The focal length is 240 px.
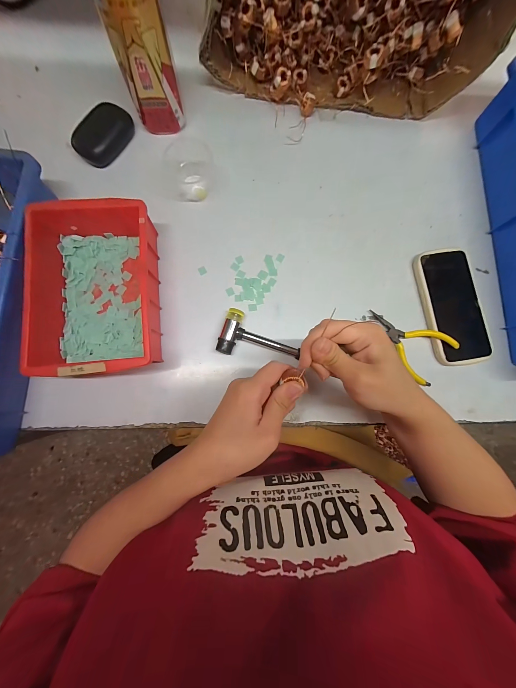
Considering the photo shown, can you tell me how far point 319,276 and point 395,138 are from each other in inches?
10.07

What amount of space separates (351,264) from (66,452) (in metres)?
1.144

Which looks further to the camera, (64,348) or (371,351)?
(64,348)

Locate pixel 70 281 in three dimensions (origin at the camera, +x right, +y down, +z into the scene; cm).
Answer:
(-24.7, -8.2, 31.6)

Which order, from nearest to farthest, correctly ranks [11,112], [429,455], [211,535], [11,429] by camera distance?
[211,535]
[429,455]
[11,429]
[11,112]

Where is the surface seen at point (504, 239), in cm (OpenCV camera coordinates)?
(35.7, -15.1, 34.7)

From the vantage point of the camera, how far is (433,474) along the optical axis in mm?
247

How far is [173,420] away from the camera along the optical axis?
312 millimetres

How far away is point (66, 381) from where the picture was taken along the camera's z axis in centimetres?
31.5

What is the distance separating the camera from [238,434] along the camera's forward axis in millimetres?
192

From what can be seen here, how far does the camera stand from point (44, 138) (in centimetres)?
35.2

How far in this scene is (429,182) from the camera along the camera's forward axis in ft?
1.236

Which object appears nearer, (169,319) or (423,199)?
(169,319)

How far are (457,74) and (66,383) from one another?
0.675 metres

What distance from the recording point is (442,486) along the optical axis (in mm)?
248

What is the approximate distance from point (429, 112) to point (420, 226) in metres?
0.179

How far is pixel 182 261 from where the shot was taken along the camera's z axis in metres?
0.340

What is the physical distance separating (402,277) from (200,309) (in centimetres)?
30.0

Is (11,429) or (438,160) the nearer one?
(11,429)

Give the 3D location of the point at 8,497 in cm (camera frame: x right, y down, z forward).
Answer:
(-87.1, 53.6, 83.7)

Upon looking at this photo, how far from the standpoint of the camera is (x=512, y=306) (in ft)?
1.109

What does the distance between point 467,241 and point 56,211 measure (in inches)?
22.07

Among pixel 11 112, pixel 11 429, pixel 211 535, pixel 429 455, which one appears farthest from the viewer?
pixel 11 112
